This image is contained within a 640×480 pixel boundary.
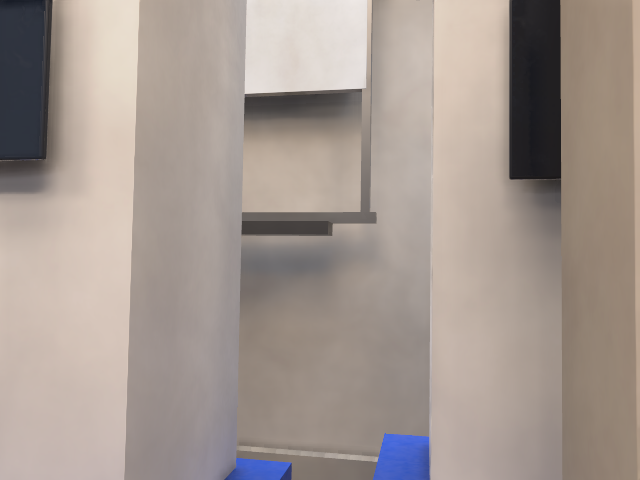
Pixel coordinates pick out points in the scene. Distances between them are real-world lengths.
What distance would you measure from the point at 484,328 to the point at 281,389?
1.817 m

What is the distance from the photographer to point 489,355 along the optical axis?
1084mm

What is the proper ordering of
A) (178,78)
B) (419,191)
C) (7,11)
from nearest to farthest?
(7,11) → (178,78) → (419,191)

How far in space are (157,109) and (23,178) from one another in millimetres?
263

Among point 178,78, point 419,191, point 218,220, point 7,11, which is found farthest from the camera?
point 419,191

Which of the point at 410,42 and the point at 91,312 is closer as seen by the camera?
the point at 91,312

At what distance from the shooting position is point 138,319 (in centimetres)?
95.4

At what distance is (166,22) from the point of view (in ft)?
3.441

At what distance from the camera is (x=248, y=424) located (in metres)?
2.760

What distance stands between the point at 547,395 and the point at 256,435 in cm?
196.7

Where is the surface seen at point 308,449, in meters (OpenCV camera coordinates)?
(-0.056, 1.020, 2.697)

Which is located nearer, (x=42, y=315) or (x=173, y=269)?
(x=42, y=315)

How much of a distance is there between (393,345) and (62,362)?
6.223ft

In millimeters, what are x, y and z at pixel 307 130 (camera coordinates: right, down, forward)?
(-63, -548, 2776)

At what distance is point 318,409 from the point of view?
2697 millimetres

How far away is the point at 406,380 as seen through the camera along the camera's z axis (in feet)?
8.612

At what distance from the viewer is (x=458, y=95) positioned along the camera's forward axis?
1119mm

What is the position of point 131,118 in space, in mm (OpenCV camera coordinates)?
(-321, -207, 943)

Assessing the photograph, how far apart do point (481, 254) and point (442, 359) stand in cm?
22.2

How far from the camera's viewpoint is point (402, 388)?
262.7cm

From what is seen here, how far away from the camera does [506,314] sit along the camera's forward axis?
1.082 m

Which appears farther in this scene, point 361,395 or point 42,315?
point 361,395

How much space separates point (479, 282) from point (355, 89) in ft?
5.492
